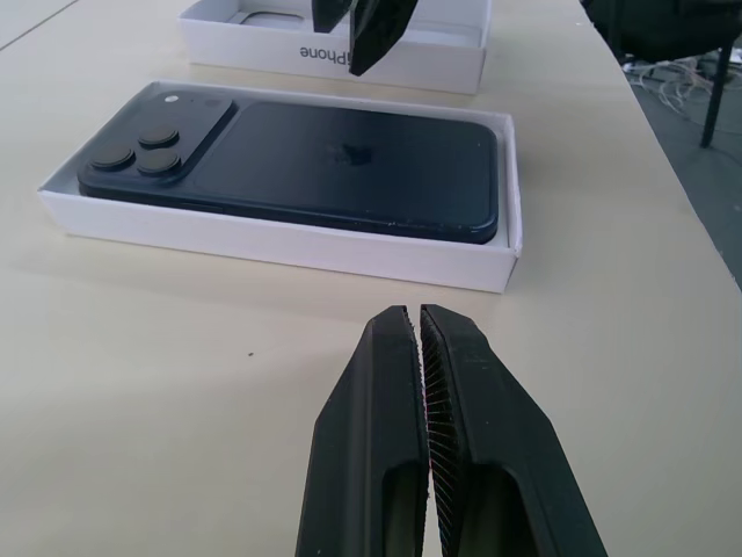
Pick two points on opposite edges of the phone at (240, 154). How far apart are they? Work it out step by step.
True size ≈ 16.3 cm
Opposite edges: (98, 136), (497, 187)
Size in pixels = √((497 − 98)² + (187 − 136)²) = 402 px
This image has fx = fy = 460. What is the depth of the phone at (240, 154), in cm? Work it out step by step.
Depth = focal length × true size / size in pixels = 460 × 16.3 / 402 = 18.7 cm
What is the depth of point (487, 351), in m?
0.076
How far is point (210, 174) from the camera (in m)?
0.172
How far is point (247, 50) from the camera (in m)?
0.267
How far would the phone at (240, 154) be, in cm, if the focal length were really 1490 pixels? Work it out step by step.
Depth = focal length × true size / size in pixels = 1490 × 16.3 / 402 = 60.4 cm
